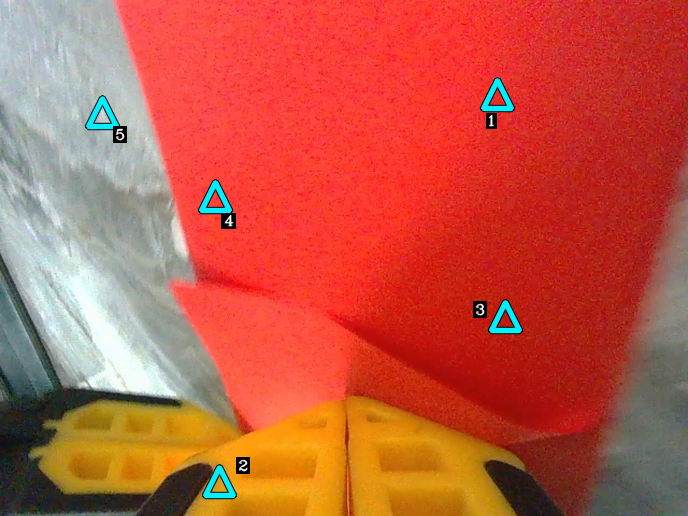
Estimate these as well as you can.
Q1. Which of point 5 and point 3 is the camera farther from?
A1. point 5

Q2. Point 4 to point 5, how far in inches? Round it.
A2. 2

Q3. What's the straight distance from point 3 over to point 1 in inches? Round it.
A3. 1

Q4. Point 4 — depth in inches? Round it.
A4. 4

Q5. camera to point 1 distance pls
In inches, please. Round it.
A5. 2

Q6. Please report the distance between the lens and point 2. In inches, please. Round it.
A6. 2

